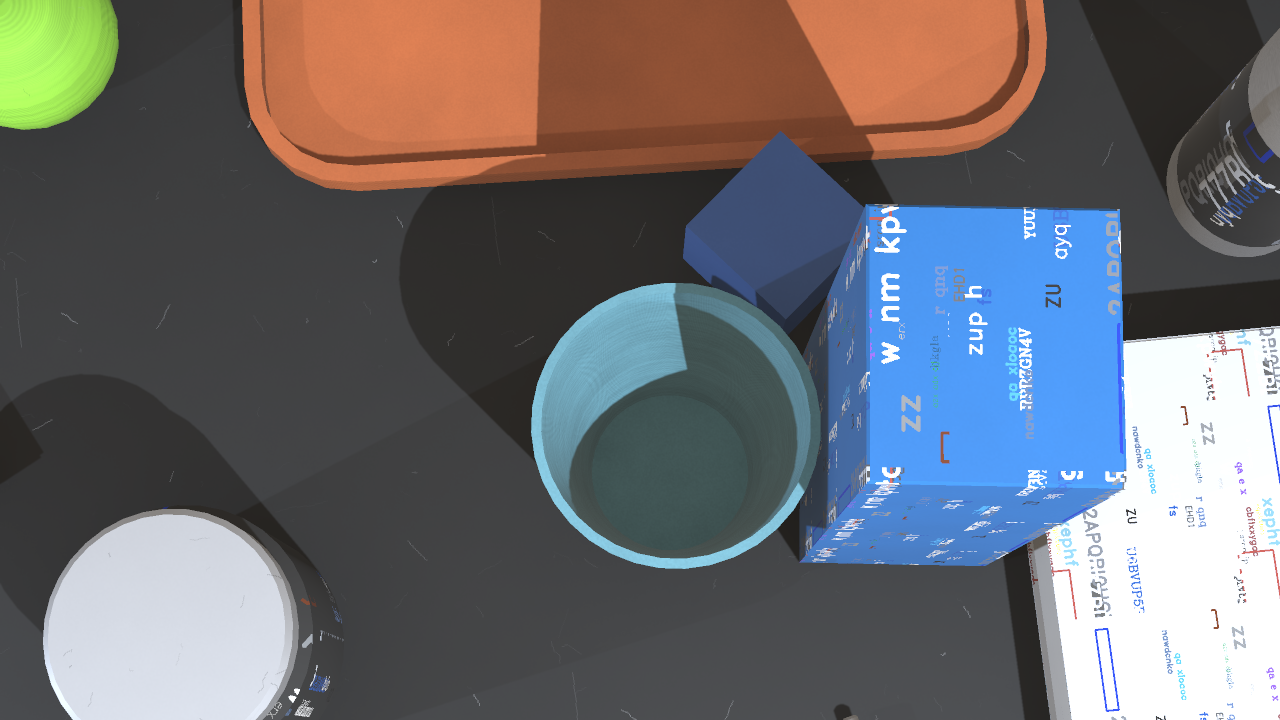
Input: Quick sanity check: the block at (x=775, y=233) more than 39 inches out from the camera?
Output: nope
Input: Depth comparison between the box at (x=965, y=383) and the cup at (x=675, y=425): which is farther?
Output: cup
Input: For point (x=825, y=18) and the jar at (x=192, y=623), how much farther from the camera is the first? I need it in inches.
Output: 5.3
